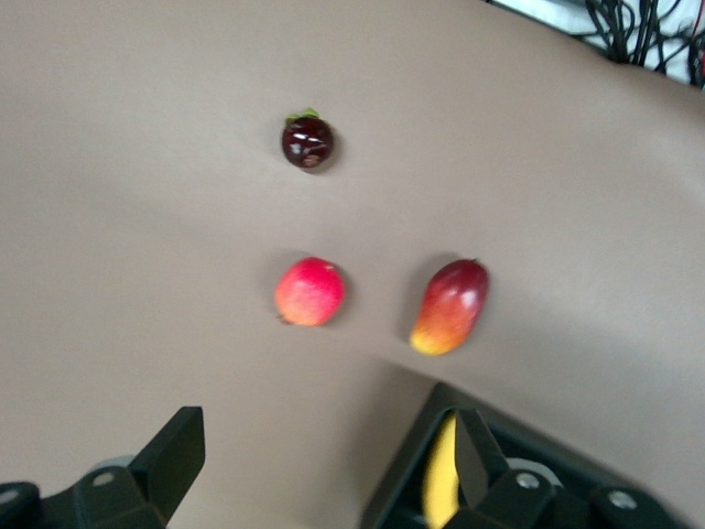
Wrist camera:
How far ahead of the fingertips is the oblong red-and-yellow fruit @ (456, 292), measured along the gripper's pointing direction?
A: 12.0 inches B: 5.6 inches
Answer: A
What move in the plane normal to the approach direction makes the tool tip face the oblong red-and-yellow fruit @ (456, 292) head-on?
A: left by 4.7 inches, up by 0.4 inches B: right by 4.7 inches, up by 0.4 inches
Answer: B
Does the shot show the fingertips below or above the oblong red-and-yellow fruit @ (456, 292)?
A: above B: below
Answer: B
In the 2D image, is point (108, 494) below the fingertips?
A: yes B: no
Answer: A
